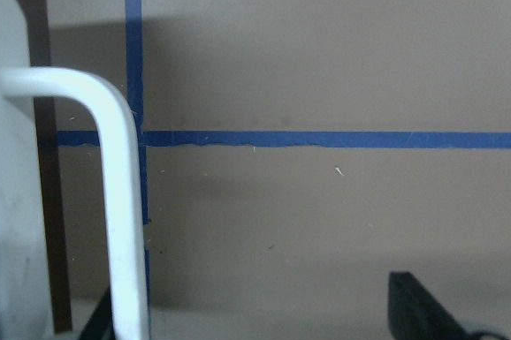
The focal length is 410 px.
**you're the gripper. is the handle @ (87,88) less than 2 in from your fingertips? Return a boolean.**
False

